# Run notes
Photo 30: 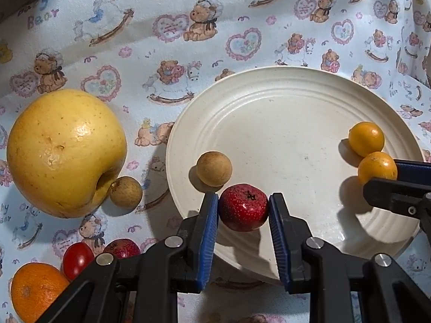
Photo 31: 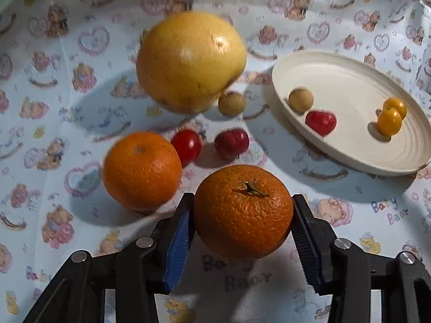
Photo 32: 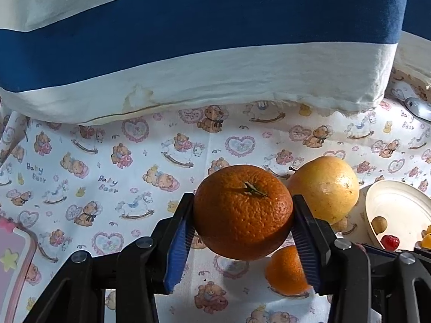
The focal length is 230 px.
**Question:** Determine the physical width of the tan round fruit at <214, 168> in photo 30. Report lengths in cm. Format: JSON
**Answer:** {"value_cm": 2.4}

